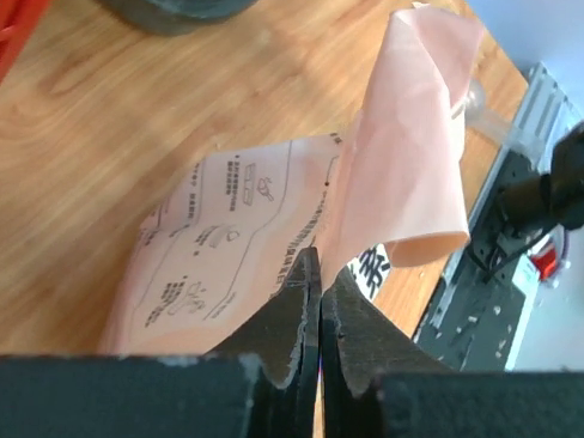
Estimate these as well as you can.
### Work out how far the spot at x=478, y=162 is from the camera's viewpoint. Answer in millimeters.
623 mm

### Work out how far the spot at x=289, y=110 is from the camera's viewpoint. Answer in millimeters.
484 mm

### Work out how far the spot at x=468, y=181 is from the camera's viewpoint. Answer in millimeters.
605 mm

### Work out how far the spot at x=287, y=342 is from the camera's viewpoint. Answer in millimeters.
83 mm

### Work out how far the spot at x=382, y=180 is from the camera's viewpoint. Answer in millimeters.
127 mm

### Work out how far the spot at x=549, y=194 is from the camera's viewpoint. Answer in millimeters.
547 mm

